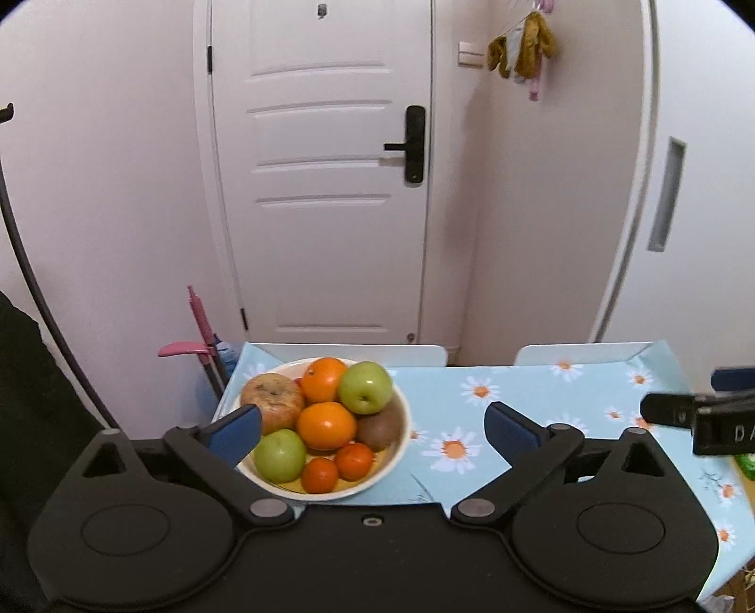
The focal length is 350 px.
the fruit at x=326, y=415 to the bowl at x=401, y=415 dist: 0.086 metres
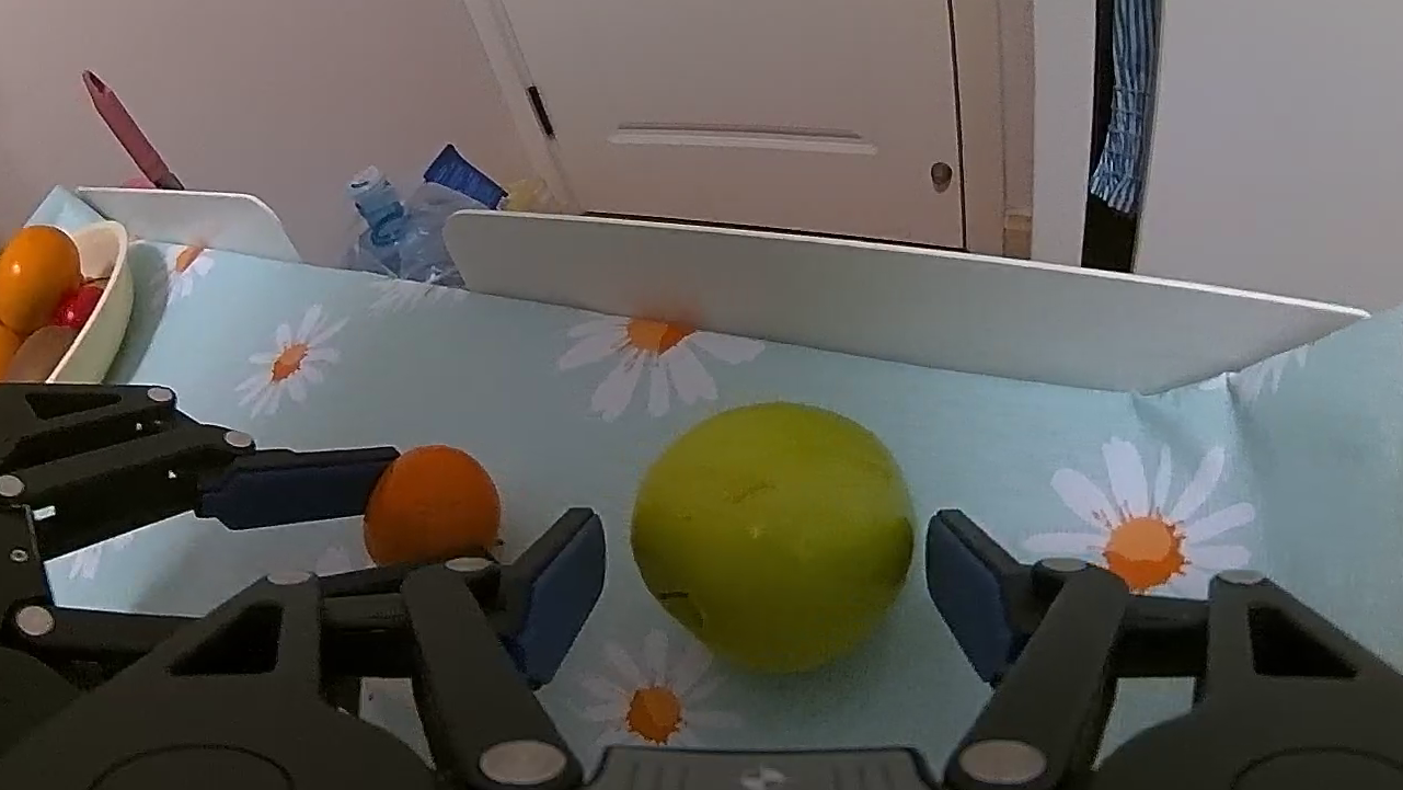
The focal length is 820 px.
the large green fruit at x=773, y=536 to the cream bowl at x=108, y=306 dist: 0.342 metres
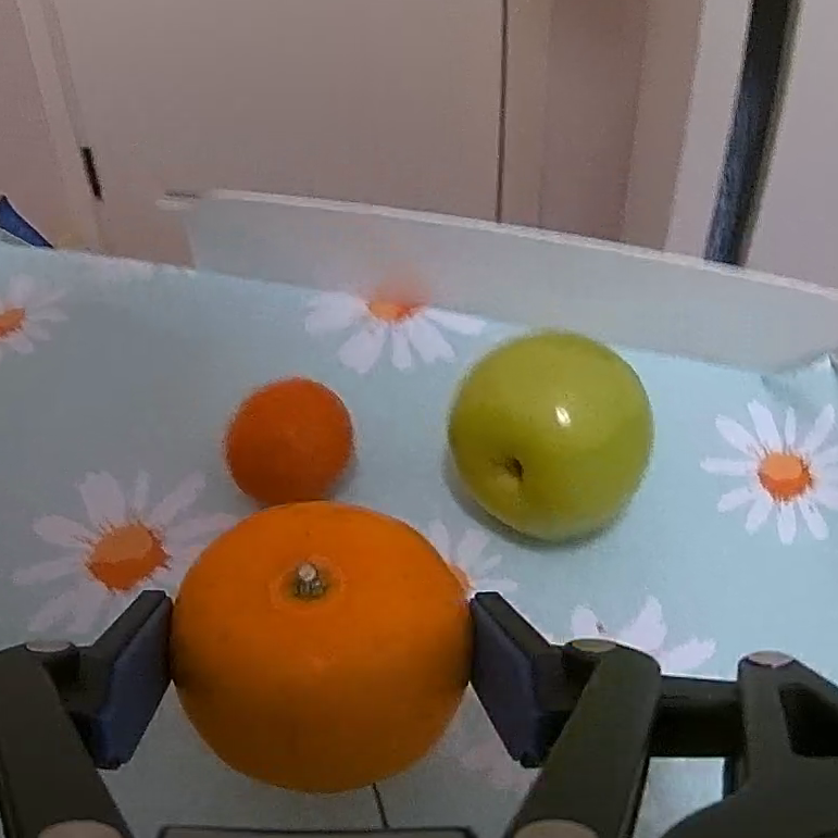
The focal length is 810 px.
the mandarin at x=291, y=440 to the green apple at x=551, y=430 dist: 0.068 metres
